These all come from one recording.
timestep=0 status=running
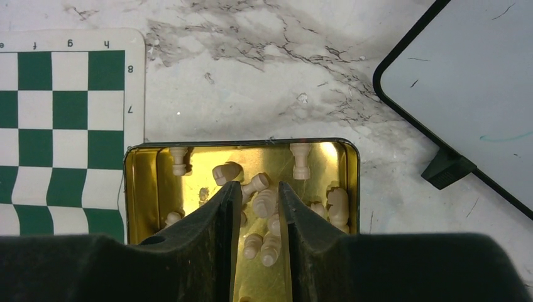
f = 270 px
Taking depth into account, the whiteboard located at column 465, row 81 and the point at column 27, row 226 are 393 mm apart.
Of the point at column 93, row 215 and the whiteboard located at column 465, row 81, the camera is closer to the whiteboard located at column 465, row 81.
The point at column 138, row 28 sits 249 mm from the camera.
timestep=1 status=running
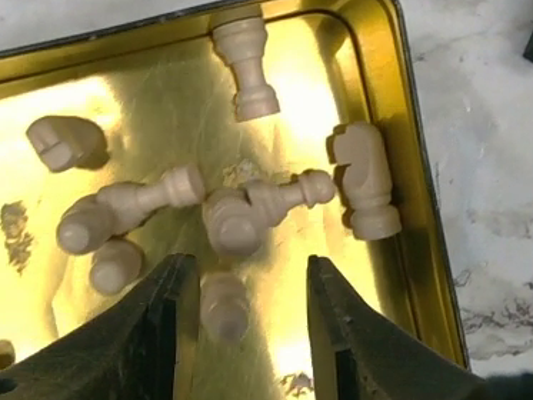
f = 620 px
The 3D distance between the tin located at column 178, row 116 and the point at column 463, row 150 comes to 103 mm.
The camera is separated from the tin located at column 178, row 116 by 210 mm.
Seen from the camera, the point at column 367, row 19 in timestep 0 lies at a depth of 228 mm.
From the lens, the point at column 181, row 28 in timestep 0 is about 245 mm away.
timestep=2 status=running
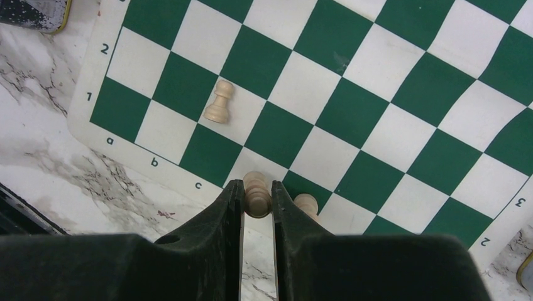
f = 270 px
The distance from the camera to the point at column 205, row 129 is 197 mm.
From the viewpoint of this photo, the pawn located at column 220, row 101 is 189 mm away.
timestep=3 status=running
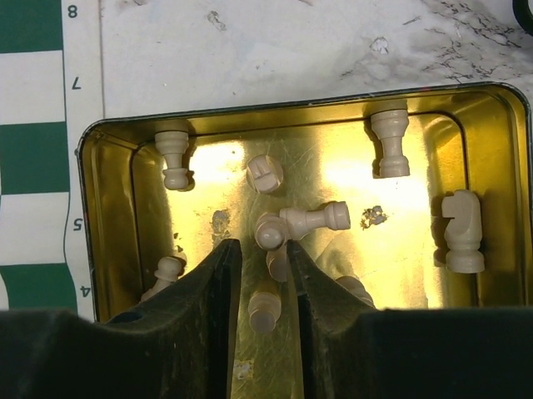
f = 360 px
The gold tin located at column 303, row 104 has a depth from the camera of 133 mm.
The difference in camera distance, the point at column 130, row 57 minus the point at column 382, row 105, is 39 mm.
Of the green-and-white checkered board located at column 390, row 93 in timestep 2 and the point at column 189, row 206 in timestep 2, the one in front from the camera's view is the green-and-white checkered board located at column 390, row 93 in timestep 2.
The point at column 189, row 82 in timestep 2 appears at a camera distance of 190 mm.
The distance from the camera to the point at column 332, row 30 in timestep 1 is 212 mm.
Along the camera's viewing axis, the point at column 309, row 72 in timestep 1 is 213 mm out.
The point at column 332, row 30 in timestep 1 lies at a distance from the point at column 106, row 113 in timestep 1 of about 81 mm.
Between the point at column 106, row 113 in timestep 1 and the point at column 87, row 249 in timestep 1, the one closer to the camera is the point at column 87, row 249 in timestep 1.
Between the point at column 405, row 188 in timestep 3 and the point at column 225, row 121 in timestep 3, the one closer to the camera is the point at column 225, row 121 in timestep 3.
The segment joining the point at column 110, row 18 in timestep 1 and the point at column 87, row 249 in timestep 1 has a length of 80 mm.
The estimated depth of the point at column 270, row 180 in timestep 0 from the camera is 239 mm.
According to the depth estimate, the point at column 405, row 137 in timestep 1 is 187 mm from the camera.
